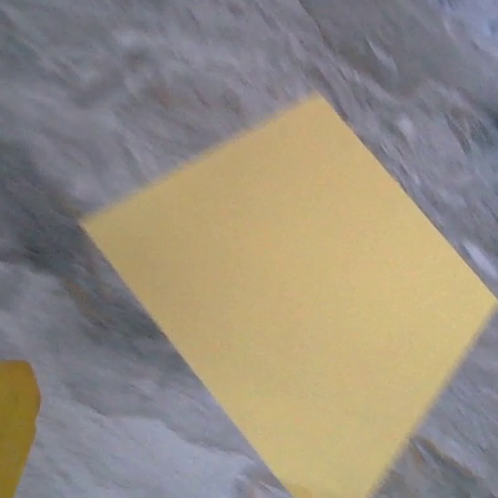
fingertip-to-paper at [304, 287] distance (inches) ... 7.4
